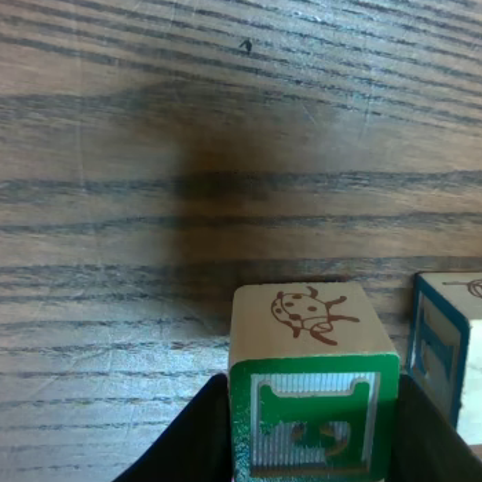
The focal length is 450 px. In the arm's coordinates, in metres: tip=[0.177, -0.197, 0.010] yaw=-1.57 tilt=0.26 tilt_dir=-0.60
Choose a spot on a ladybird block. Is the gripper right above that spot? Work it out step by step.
Ladybird block: pixel (313, 355)
Spot straight below the gripper: (299, 400)
Error right in the picture ≈ 0.000 m
Error up in the picture ≈ 0.018 m
Picture right, in the arm's axes = (cos(yaw), sin(yaw)) = (cos(-1.57), sin(-1.57)) = (0.001, -1.000)
Picture up, in the arm's axes = (-sin(yaw), cos(yaw)) = (1.000, 0.001)
Move = error right · picture right + error up · picture up = 0.000 · (0.001, -1.000) + 0.018 · (1.000, 0.001) = (0.018, 0.000) m
Target = tip + move = (0.177, -0.197) + (0.018, 0.000) = (0.195, -0.197) m
Length of the move = √(0.018² + 0.000²) = 0.018 m
Lined up (within 0.02 m)? 0.018 < 0.02, so yes
